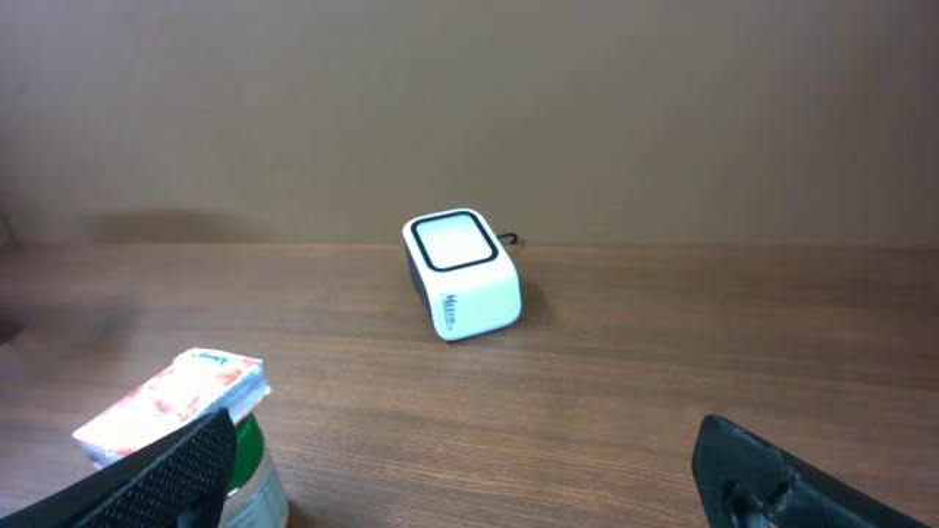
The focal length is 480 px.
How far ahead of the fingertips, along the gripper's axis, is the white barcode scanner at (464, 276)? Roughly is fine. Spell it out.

thirty-three centimetres

